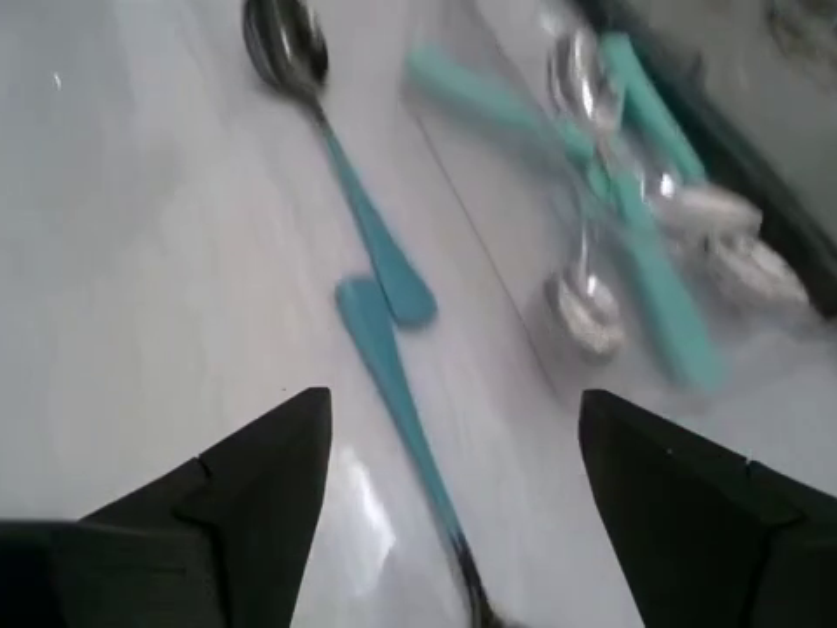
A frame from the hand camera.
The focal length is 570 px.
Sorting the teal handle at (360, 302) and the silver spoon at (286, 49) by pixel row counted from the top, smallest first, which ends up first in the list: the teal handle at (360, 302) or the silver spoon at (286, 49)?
the silver spoon
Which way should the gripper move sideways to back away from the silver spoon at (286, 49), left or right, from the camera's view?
right
